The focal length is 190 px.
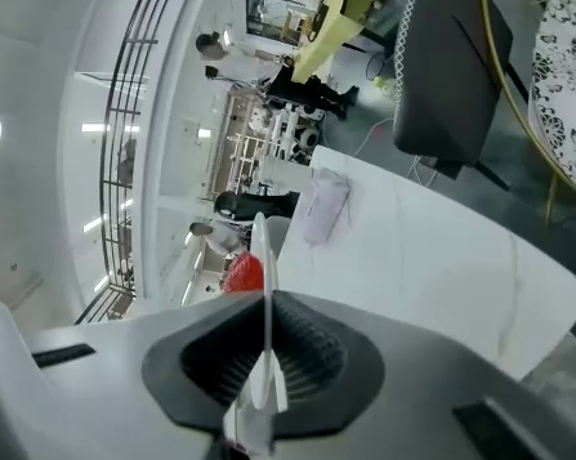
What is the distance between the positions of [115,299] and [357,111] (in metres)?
6.138

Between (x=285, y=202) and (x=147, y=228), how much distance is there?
3.096 m

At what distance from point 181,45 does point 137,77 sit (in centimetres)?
105.6

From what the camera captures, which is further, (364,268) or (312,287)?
(312,287)

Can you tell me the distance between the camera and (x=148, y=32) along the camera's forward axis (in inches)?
70.74

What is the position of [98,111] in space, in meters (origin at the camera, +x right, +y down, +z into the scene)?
(-5.039, -2.978, 3.154)

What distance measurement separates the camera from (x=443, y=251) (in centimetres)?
20.3

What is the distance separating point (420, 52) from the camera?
18.2 centimetres

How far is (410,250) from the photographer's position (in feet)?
0.830

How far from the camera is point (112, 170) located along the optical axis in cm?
280.8

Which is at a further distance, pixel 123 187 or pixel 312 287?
pixel 123 187

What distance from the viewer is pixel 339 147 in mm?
2137

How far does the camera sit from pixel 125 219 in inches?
129.28

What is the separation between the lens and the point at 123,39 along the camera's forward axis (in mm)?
1664

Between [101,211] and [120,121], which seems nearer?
[120,121]

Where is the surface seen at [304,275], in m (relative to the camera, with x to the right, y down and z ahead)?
(0.051, 0.137, 0.595)

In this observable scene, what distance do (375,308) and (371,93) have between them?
81.64 inches

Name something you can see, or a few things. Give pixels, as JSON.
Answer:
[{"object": "plate", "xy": [262, 246]}, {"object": "strawberry", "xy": [246, 273]}]
